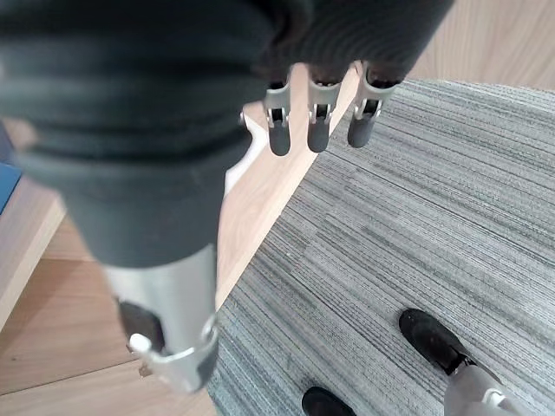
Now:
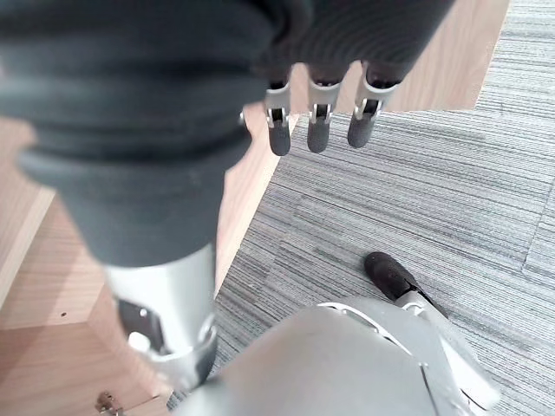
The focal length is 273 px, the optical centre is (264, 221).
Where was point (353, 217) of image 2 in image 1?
[413, 200]
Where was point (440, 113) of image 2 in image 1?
[539, 95]
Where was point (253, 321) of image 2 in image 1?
[287, 290]
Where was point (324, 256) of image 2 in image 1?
[373, 237]
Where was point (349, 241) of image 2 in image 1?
[405, 225]
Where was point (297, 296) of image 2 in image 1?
[337, 274]
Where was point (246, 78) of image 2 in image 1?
on the gripper
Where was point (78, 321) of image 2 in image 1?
hidden
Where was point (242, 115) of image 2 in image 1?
on the gripper
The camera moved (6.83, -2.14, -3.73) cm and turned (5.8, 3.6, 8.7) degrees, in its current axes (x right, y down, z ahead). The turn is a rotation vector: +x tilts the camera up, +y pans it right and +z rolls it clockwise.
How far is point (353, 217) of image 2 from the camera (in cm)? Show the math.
Same point in image 1: (413, 200)
Lens distortion: small
Without the rotation = (413, 200) rotated by (-5.8, -3.6, -8.7) degrees = (388, 208)
Parallax in x = 388 - 353 = 35 px
Pixels from centre = 388 - 264 = 124 px
Depth = (focal length × move right - pixels from centre × move ahead) / parallax = (273 × 6.83 - 124 × (-3.73)) / 35 = (1864.59 - (-462.52)) / 35 = 2327.11 / 35 = 66.5 cm
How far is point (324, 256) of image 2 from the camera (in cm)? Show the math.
Same point in image 1: (373, 237)
Lens distortion: small
Without the rotation = (373, 237) rotated by (-5.8, -3.6, -8.7) degrees = (358, 249)
Parallax in x = 358 - 324 = 34 px
Pixels from centre = 358 - 264 = 94 px
Depth = (focal length × move right - pixels from centre × move ahead) / parallax = (273 × 6.83 - 94 × (-3.73)) / 34 = (1864.59 - (-350.62)) / 34 = 2215.21 / 34 = 65.2 cm
